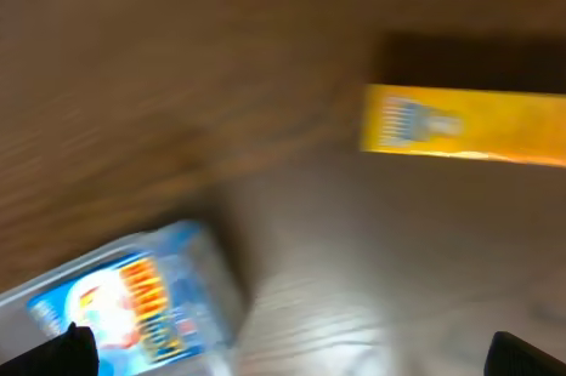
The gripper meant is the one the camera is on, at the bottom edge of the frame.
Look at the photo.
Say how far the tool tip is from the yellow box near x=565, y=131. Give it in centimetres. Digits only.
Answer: 22.0
